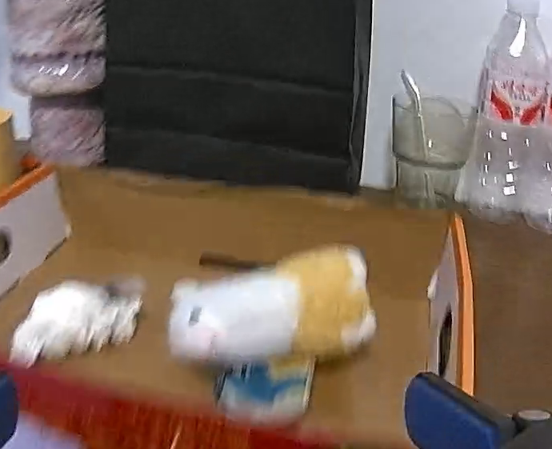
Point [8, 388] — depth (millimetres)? 115 millimetres
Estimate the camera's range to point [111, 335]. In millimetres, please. 372 millimetres
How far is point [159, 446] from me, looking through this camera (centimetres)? 25.6 centimetres
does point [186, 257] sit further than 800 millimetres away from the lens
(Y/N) N
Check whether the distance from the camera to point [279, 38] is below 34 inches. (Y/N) Y
